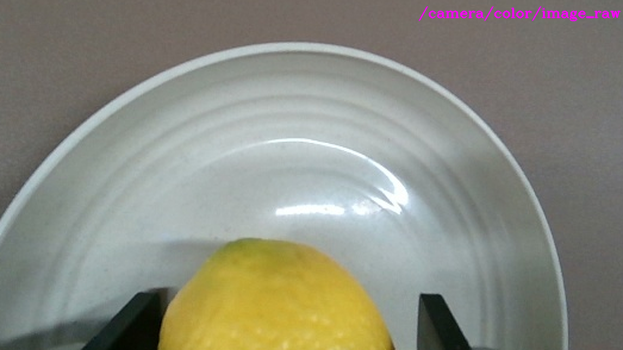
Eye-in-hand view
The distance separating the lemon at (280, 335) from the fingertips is 2.5 inches.
